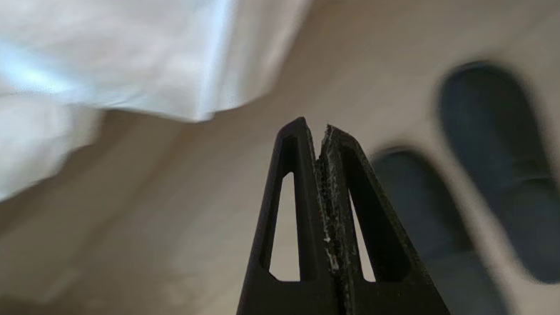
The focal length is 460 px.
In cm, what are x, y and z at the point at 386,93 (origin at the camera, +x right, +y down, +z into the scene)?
(13.8, -8.3, 59.6)

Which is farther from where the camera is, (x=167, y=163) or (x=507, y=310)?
(x=167, y=163)

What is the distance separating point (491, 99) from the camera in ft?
1.747

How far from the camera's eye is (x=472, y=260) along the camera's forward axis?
0.564 m

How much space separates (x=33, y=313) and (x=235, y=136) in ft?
1.659

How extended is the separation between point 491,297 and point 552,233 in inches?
4.26

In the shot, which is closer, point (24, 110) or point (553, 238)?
point (24, 110)

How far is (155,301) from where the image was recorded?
28.96 inches

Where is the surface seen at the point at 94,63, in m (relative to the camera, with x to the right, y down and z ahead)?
(-0.063, -0.032, 0.156)

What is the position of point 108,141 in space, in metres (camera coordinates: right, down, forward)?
(-0.271, -0.026, 0.725)

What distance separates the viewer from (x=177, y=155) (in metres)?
0.694

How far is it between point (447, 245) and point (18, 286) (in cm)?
72.8

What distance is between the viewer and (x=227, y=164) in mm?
671

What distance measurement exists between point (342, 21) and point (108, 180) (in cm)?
43.8

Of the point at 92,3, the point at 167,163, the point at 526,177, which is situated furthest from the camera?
the point at 167,163

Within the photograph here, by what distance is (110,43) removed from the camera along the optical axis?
0.154m

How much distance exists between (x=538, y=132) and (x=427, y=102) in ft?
0.432

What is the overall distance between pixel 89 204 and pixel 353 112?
1.491 feet

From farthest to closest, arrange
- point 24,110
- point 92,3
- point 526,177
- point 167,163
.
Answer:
point 167,163, point 526,177, point 24,110, point 92,3

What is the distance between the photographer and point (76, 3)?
0.141 meters

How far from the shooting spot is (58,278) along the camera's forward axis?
78.9cm

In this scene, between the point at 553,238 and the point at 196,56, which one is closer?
the point at 196,56

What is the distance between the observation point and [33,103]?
0.745 feet
